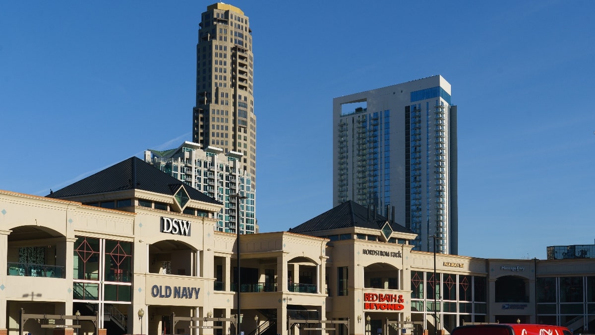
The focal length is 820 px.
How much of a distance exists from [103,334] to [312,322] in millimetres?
21821

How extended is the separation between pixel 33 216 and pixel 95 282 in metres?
7.60

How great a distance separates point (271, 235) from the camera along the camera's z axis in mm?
77125

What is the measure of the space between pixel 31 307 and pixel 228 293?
21.7 meters

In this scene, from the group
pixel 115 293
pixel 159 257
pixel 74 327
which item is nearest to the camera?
pixel 74 327

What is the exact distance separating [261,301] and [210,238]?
10.4 metres

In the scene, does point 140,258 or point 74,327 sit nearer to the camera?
point 74,327

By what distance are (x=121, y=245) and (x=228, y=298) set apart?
56.5 ft

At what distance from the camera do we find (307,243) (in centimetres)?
7988

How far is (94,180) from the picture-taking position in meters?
67.7

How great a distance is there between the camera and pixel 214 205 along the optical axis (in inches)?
2785

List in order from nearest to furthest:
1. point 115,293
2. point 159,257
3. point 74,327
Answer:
1. point 74,327
2. point 115,293
3. point 159,257

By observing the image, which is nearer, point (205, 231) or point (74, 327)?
point (74, 327)

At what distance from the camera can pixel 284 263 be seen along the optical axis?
76.4 metres

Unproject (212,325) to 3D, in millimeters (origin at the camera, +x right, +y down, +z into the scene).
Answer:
(-7381, 13730, 71312)

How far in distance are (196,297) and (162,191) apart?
934 centimetres

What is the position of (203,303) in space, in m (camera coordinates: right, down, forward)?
(-7.89, 11.35, 68.62)

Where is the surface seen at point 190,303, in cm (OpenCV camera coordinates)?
(-876, 1118, 6738)

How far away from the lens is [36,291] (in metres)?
54.3

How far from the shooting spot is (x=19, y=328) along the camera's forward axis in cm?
5050

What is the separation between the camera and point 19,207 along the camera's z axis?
5350 cm

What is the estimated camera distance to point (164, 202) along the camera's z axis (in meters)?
66.1

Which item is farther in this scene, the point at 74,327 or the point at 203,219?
the point at 203,219
